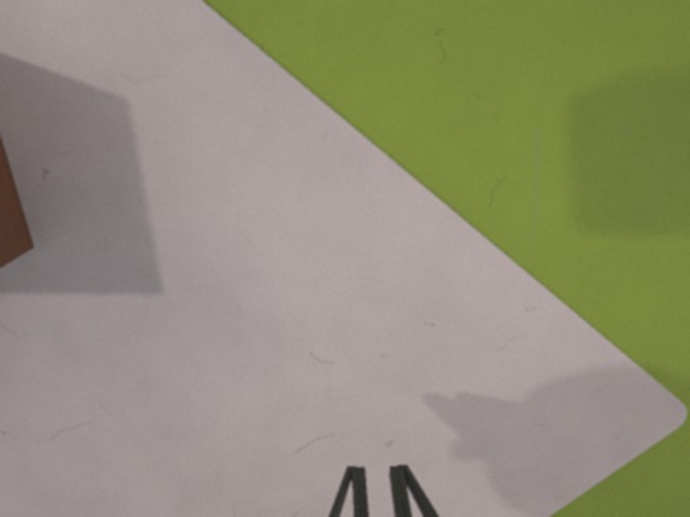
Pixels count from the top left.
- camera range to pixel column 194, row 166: 13.4 centimeters
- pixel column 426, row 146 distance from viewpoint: 13.4 centimeters
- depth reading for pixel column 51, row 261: 14.6 centimeters
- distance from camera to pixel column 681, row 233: 14.6 centimeters
